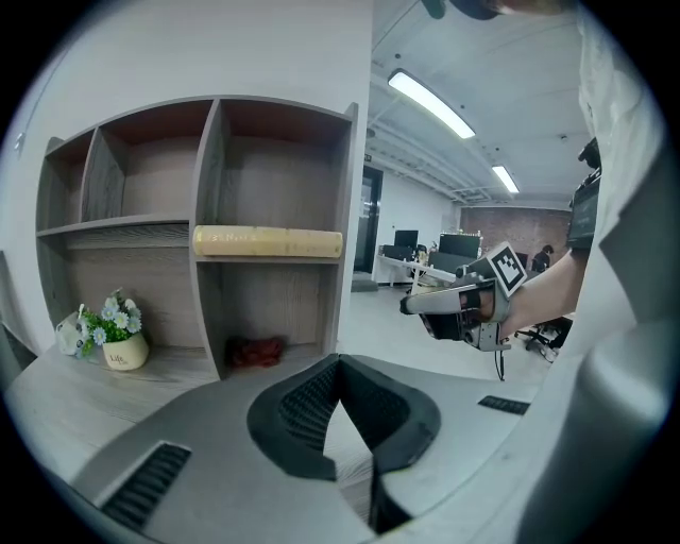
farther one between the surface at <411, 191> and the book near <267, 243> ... The surface at <411, 191>.
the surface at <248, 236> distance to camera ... 21 centimetres.
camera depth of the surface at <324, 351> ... 39 centimetres.
